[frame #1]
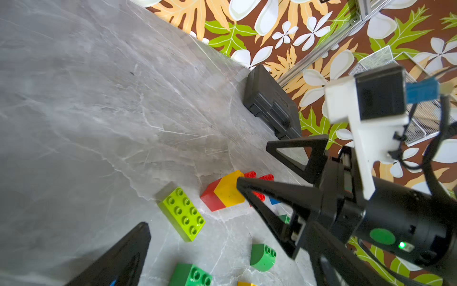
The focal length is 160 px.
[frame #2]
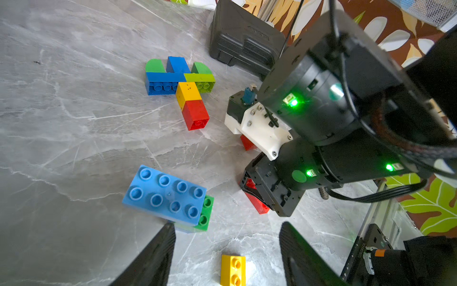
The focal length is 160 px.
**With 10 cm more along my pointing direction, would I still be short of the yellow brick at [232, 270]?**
no

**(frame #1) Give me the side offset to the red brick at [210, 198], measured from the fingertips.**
2.7 cm to the left

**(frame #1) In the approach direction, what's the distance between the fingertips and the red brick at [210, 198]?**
~12.6 cm

